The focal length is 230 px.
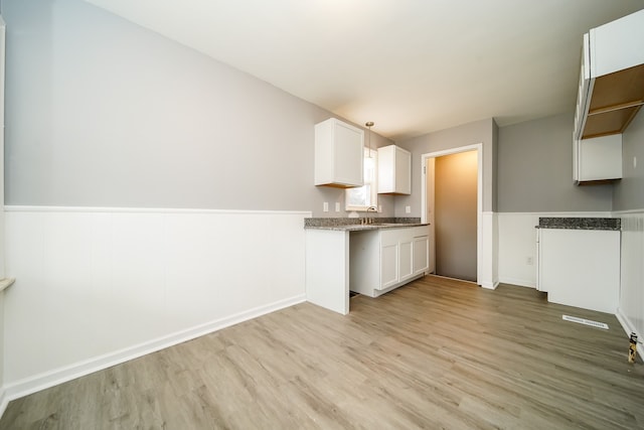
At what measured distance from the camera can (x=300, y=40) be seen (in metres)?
1.87

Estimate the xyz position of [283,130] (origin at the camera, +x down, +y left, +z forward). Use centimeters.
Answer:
(-96, 44, 260)

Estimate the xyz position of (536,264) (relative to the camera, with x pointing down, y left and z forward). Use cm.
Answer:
(69, -303, 323)

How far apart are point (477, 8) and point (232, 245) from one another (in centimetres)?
261

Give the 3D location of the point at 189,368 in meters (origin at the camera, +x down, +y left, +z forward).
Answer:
(1.02, 0.88, 1.53)

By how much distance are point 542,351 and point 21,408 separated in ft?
10.6

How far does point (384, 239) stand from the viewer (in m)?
2.81

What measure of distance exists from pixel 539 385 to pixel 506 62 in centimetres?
255

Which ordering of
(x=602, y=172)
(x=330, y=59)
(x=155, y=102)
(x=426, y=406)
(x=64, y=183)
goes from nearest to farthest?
(x=426, y=406) → (x=64, y=183) → (x=155, y=102) → (x=330, y=59) → (x=602, y=172)

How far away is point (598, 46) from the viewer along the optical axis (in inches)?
53.0

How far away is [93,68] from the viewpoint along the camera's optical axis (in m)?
1.54

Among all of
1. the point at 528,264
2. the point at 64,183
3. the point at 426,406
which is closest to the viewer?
the point at 426,406

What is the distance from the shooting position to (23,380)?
131cm

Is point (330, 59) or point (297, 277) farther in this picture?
point (297, 277)

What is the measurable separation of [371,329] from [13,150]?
2.71 metres

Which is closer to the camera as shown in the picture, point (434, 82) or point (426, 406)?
point (426, 406)

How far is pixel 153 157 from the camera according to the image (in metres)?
1.76

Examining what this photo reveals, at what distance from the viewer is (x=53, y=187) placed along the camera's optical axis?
1.42 m

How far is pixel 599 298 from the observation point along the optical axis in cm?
236

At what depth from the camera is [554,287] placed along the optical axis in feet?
8.60

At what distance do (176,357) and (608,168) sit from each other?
449cm

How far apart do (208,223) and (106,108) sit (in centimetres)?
105
